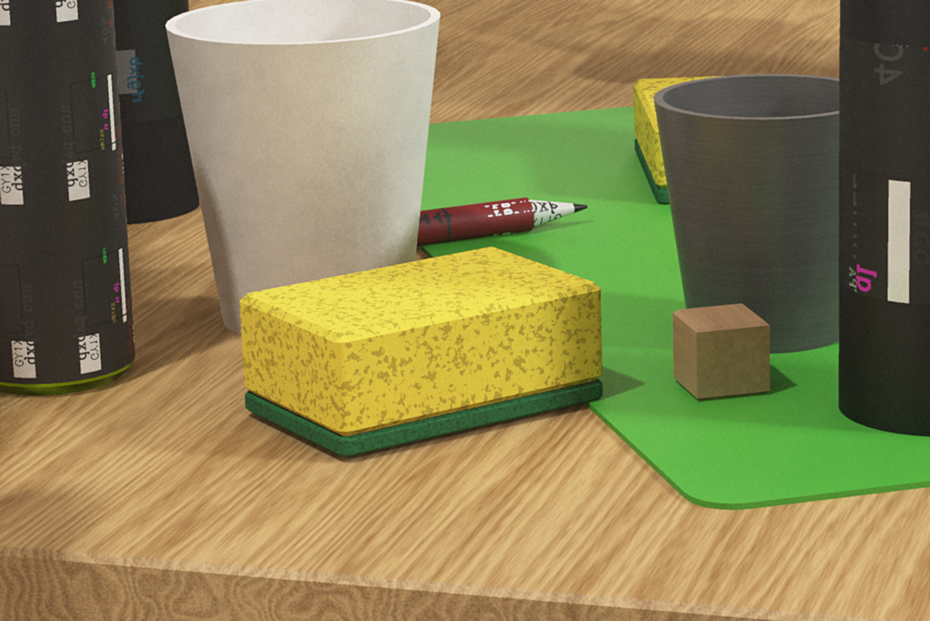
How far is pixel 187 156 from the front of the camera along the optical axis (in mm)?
1164

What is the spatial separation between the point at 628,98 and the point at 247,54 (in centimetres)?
43.4

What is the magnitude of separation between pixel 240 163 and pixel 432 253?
0.14 m

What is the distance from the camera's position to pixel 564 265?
1065mm

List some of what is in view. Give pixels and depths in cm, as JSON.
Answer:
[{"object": "cube", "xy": [721, 352], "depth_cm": 90.1}, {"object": "cup", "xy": [757, 198], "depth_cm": 93.0}]

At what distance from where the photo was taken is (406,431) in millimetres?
871

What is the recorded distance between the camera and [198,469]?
0.86 meters

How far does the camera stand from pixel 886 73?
84.2cm

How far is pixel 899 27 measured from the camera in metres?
0.84

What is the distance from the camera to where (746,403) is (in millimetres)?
901

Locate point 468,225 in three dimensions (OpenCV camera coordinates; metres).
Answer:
(0.001, -0.031, 1.099)

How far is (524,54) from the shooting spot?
1471mm

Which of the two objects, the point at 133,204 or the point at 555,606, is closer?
the point at 555,606

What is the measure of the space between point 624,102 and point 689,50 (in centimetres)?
12.8

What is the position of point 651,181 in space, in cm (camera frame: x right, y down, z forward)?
(7.4, -5.1, 116.9)

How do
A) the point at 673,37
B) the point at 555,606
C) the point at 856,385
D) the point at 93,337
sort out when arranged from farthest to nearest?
1. the point at 673,37
2. the point at 93,337
3. the point at 856,385
4. the point at 555,606

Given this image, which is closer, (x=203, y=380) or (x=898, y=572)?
(x=898, y=572)

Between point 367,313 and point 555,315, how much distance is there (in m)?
0.06
